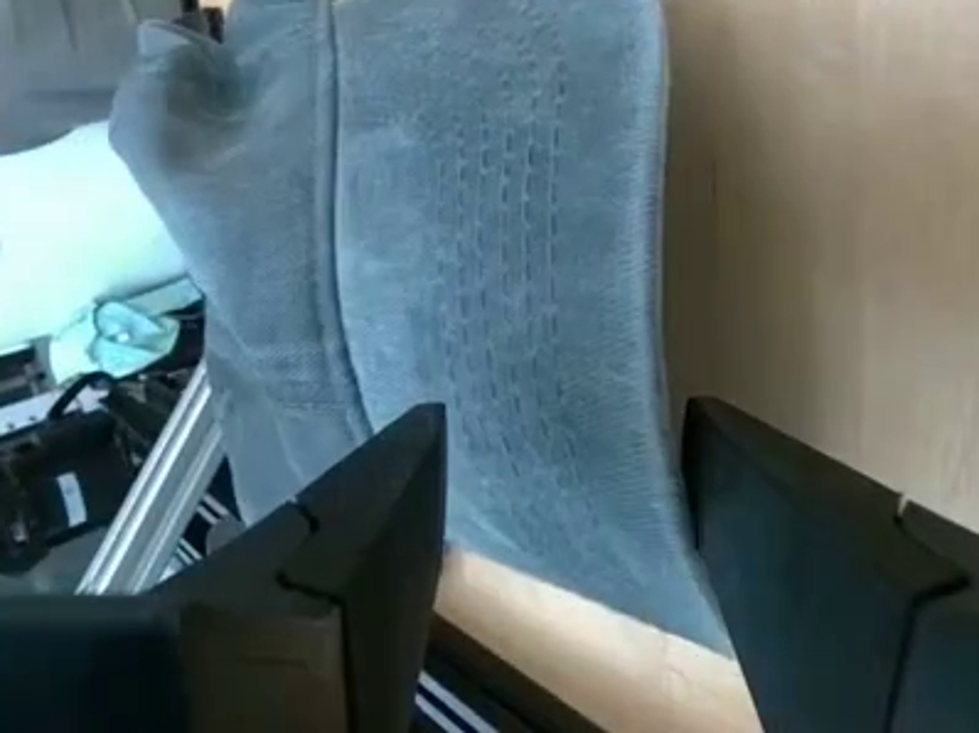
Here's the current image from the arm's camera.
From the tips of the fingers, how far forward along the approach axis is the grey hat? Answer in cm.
4.9 cm forward.
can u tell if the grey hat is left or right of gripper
Left, that's it.
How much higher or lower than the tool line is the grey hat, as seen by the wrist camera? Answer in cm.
Approximately 2.9 cm up.
